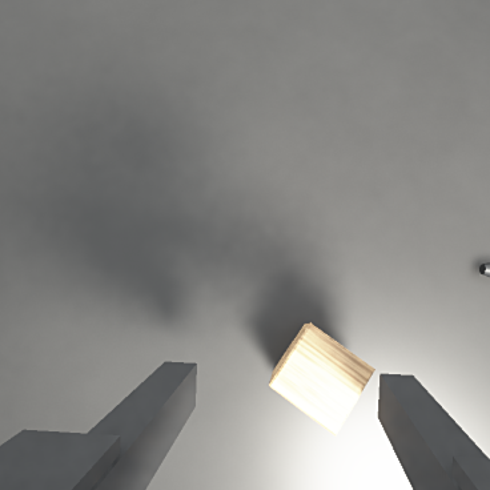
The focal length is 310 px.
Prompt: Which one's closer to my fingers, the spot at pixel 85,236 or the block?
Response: block

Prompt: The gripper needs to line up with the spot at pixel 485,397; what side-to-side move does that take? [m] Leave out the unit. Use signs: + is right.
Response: 0.115

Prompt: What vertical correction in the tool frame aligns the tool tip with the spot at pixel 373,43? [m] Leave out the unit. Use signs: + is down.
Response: -0.218

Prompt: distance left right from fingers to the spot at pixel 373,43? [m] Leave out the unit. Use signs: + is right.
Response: 0.065

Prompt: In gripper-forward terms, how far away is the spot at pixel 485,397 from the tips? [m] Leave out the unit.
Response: 0.053

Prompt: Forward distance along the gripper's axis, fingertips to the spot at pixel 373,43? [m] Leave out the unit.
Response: 0.120

